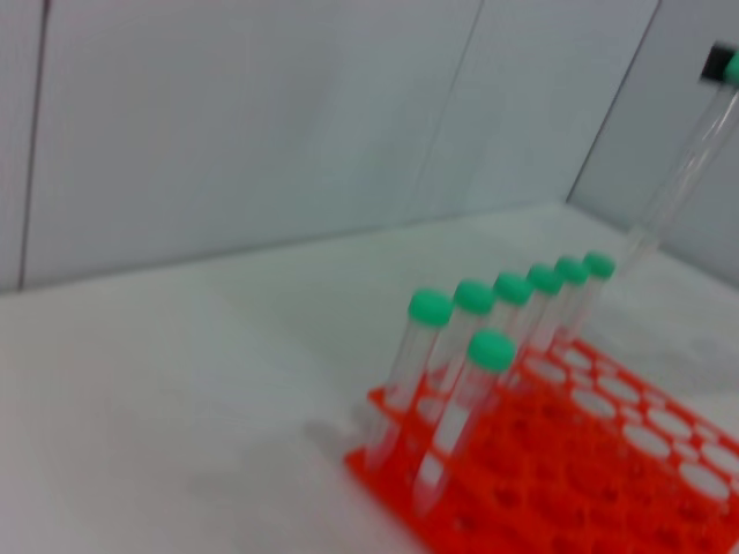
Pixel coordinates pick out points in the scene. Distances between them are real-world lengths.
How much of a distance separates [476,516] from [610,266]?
19.0 cm

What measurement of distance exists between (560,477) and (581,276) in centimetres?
13.9

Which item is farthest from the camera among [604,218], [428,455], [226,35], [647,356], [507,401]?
[604,218]

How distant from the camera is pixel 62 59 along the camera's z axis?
15.19 inches

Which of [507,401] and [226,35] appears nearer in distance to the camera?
[507,401]

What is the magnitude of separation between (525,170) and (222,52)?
0.506 meters

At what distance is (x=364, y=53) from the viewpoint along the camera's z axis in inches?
21.93

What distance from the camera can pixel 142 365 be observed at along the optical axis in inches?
16.05

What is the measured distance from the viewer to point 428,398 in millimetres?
375

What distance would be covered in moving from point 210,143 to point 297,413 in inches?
7.97

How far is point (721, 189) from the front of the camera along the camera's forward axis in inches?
34.85

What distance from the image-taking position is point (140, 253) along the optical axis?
0.497 m

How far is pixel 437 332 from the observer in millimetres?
338

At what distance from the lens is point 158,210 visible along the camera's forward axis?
49.0cm

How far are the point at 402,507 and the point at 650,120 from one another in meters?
0.737

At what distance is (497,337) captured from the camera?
0.322 m

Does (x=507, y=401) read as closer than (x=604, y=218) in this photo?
Yes

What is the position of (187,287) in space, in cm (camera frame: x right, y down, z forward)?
(-12.2, 0.5, 49.4)

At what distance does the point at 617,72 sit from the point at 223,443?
29.57 inches

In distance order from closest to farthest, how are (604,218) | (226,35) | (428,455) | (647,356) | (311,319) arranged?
1. (428,455)
2. (226,35)
3. (311,319)
4. (647,356)
5. (604,218)

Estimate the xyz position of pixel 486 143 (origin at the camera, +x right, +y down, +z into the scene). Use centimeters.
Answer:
(13.6, -14.9, 76.9)

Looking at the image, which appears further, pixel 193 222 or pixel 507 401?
pixel 193 222

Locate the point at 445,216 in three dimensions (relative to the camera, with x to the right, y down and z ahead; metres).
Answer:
(0.093, -0.072, 0.787)
